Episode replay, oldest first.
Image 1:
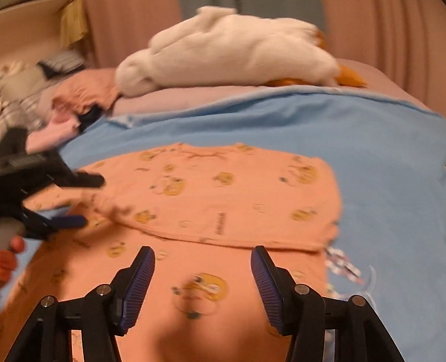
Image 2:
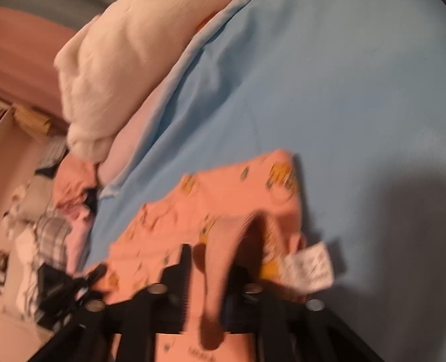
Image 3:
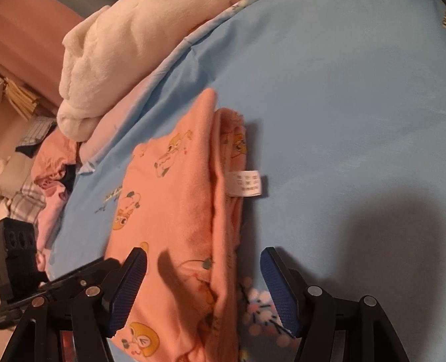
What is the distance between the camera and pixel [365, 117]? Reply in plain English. About 4.5 in.
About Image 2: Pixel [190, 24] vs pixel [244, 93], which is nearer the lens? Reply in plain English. Pixel [244, 93] is nearer the lens.
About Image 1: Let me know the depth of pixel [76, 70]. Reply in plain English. Close to 40.8 in.
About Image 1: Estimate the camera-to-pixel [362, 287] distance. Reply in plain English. 5.2 in, roughly.
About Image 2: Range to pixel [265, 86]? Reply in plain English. Approximately 7.0 in.
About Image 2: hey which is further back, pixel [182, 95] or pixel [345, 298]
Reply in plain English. Probably pixel [182, 95].
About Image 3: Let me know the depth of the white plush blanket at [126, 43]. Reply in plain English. It's about 10.9 in away.
